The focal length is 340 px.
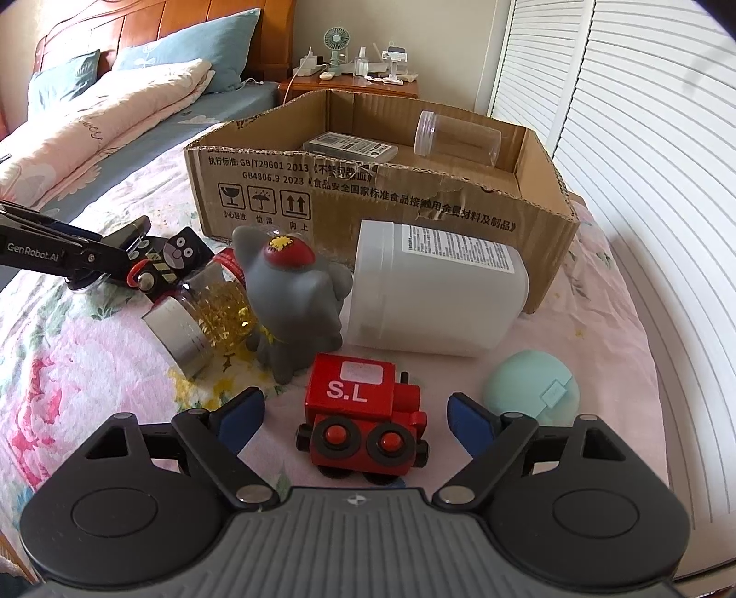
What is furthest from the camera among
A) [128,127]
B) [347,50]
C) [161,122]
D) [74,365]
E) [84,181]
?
[347,50]

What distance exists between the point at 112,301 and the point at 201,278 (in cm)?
10.6

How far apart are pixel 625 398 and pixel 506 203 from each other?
14.6 centimetres

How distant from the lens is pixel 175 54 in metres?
0.847

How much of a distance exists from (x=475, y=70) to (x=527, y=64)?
0.421 m

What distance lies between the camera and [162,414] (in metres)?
0.150

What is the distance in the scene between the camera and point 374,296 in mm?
154

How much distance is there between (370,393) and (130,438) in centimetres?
9.4

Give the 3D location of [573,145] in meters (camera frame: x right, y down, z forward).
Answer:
(0.438, -0.347, 0.528)

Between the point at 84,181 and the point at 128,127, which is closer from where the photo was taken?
the point at 84,181

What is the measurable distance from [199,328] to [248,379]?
3.8cm

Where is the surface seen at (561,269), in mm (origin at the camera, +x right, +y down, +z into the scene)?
(171, -39, 249)

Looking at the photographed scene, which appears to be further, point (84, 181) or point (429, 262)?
point (84, 181)

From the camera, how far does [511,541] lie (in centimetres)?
4.2

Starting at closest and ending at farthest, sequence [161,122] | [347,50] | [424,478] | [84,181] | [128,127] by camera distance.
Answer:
[424,478]
[84,181]
[128,127]
[161,122]
[347,50]

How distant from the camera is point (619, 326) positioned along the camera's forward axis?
208 mm

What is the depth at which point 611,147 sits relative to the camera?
40.1cm

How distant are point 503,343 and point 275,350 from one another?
0.131 m

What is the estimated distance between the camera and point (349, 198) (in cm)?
18.6

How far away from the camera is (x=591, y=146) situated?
461 mm

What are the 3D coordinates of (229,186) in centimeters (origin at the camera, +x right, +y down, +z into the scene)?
(-8.3, -8.5, 20.3)

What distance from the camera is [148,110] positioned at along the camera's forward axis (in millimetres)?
686

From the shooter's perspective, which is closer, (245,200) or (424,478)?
(424,478)
